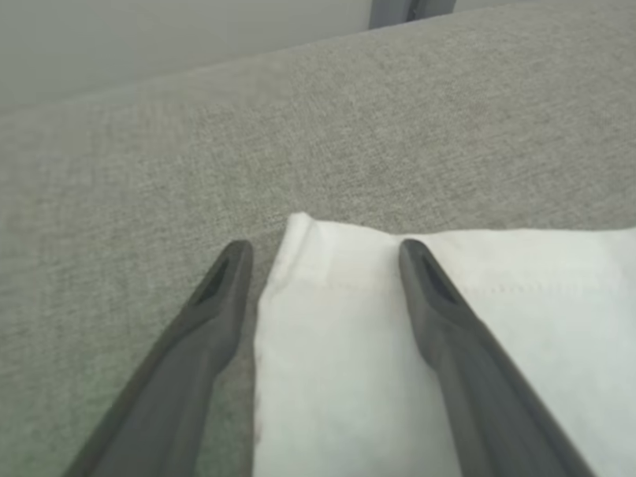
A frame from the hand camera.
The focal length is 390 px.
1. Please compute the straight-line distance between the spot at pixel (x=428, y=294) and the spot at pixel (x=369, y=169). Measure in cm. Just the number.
5.0
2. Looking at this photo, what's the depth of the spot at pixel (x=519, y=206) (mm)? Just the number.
109
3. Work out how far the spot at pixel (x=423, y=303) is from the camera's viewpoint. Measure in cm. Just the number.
8.2
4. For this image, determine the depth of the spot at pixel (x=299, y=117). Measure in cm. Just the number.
13.1
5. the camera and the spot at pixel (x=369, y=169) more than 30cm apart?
Nope.
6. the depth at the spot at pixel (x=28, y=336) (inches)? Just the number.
3.9
